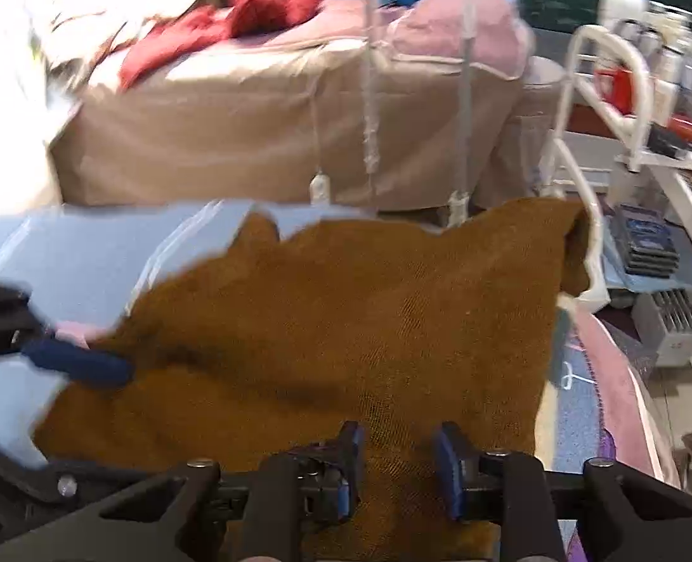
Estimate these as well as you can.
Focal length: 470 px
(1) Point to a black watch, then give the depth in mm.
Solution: I don't see any black watch in this image.
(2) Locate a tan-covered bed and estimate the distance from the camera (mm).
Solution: (273,113), 1077 millimetres
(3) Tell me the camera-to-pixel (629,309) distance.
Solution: ~877 millimetres
